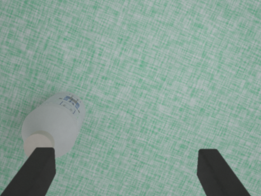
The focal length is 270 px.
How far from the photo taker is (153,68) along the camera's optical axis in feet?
1.493

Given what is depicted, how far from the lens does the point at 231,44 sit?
45.8 centimetres

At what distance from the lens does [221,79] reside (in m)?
0.467

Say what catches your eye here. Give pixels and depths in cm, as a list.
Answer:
- bottle [53, 123]: 31.5 cm

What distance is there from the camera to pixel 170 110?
47.0 cm

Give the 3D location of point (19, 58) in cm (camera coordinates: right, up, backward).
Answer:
(-18.1, 6.4, -43.7)

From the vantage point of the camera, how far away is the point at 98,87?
0.454 m

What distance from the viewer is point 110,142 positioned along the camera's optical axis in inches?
18.59

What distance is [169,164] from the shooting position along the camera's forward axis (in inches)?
19.18

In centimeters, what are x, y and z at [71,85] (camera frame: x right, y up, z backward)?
(-9.9, 2.1, -45.0)

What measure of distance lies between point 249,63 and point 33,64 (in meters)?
0.363

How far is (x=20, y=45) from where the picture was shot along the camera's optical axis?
43.4 centimetres
